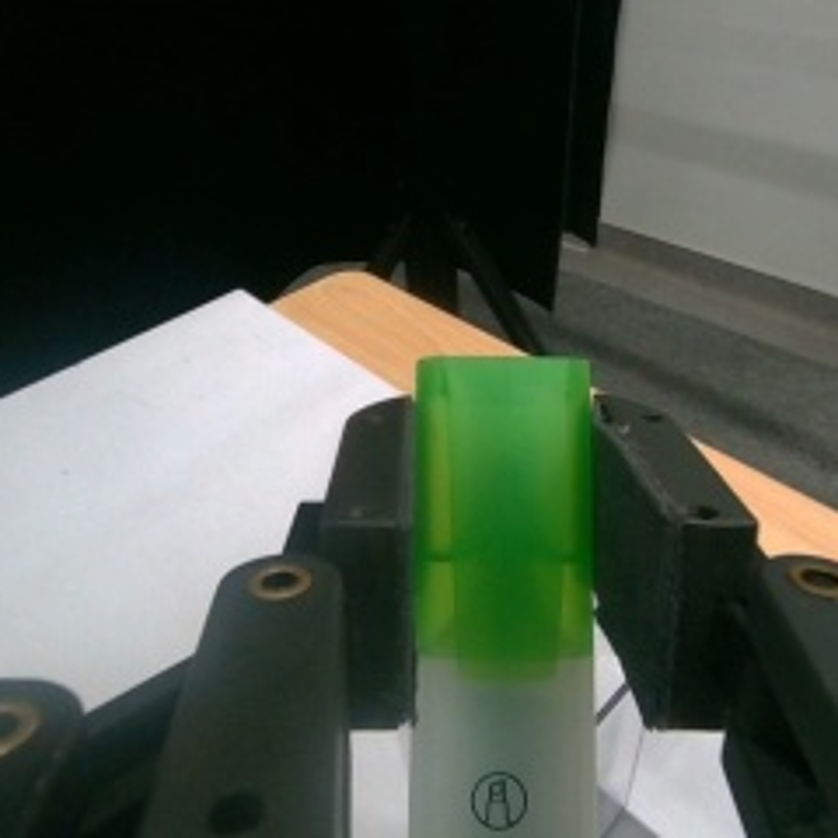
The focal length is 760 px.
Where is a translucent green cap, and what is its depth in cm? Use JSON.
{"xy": [501, 553], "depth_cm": 8.7}
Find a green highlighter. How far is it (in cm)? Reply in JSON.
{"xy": [504, 672], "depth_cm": 8.2}
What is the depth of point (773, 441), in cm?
136.5
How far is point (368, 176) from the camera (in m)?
1.347
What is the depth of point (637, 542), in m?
0.079
